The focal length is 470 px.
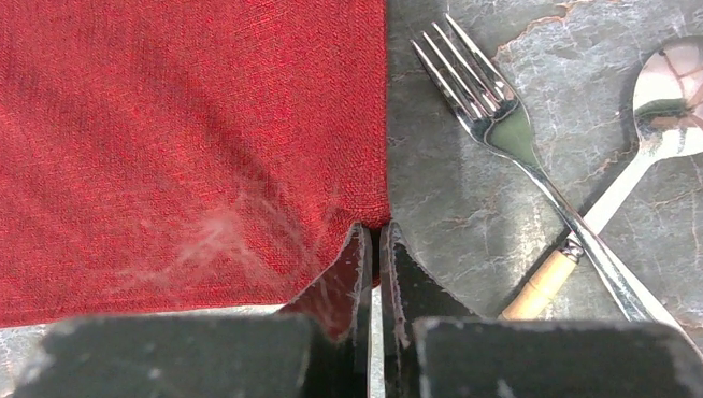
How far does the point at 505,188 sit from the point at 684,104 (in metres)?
0.067

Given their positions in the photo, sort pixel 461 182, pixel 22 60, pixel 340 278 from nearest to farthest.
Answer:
pixel 340 278 → pixel 461 182 → pixel 22 60

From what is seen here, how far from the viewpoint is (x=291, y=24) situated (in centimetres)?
18.4

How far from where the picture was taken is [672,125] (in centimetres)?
14.9

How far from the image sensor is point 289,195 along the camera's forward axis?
182 millimetres

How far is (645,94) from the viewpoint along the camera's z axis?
0.153 m

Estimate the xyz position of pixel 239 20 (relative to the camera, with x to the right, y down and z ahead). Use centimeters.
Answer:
(-4.6, -7.4, 19.2)

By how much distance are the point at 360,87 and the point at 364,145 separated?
0.074 ft

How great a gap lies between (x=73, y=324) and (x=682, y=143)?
0.572ft

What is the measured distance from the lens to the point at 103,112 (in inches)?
8.25

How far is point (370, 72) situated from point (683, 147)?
0.364ft

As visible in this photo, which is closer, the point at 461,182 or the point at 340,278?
the point at 340,278

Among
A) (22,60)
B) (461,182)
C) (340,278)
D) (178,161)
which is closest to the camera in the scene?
(340,278)

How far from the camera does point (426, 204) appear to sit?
0.602 feet

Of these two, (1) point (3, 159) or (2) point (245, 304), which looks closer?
(2) point (245, 304)

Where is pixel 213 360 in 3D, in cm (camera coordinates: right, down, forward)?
(-1.0, 1.1, 3.4)

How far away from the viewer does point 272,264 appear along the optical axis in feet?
0.614

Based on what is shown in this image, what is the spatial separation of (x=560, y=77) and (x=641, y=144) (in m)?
0.038

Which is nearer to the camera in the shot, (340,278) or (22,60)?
(340,278)

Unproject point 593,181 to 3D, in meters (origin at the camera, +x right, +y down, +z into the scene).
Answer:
(0.090, -0.007, 0.166)

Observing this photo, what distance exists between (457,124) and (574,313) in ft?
0.275

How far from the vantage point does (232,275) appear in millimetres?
194

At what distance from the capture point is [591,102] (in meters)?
0.166
